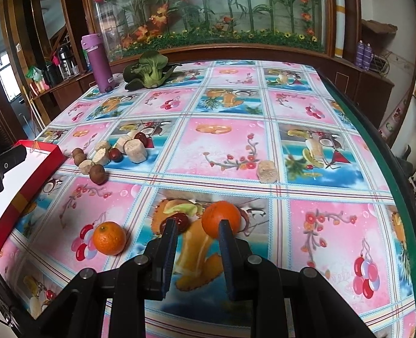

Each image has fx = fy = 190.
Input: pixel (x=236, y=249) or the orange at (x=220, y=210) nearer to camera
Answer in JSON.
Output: {"answer": "pixel (x=236, y=249)"}
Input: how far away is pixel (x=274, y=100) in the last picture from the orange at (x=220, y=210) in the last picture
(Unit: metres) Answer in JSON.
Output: {"answer_m": 0.292}
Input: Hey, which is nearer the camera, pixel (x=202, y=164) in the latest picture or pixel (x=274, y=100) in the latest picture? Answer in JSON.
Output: {"answer": "pixel (x=202, y=164) in the latest picture"}
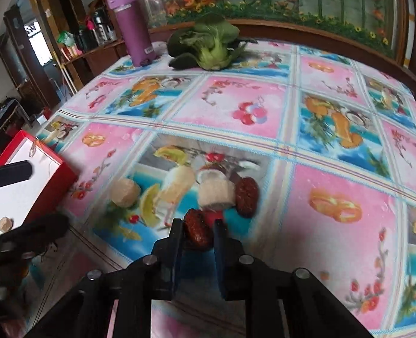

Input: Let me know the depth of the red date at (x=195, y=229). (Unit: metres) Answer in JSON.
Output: {"answer_m": 0.113}
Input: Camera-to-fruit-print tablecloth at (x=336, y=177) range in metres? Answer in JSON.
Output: {"answer_m": 0.139}
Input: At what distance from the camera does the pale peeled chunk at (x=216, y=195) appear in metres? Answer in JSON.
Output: {"answer_m": 0.120}
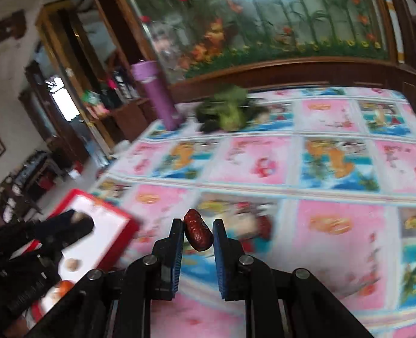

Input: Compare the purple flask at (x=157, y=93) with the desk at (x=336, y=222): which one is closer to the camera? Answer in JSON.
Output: {"answer": "desk"}
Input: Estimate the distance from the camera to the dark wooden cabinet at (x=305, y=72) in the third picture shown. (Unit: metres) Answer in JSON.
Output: {"answer_m": 0.908}
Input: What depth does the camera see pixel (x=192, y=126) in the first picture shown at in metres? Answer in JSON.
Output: {"answer_m": 0.289}
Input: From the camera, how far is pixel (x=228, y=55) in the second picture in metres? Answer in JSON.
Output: {"answer_m": 0.284}
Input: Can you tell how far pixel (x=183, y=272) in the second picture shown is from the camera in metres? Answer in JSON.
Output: {"answer_m": 0.111}
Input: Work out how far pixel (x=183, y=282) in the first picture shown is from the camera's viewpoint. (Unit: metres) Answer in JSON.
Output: {"answer_m": 0.130}
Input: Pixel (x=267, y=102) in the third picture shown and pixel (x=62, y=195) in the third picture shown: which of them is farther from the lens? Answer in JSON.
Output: {"answer": "pixel (x=62, y=195) in the third picture shown"}
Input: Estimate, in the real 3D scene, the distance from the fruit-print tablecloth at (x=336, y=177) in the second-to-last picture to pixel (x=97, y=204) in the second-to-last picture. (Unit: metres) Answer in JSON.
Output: {"answer_m": 0.223}
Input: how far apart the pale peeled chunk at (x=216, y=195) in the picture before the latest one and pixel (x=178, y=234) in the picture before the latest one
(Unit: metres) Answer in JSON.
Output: {"answer_m": 0.036}
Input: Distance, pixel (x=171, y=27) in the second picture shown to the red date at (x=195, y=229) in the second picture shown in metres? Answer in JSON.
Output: {"answer_m": 1.322}
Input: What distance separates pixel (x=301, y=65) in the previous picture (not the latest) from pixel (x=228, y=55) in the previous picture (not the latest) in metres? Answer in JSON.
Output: {"answer_m": 0.142}
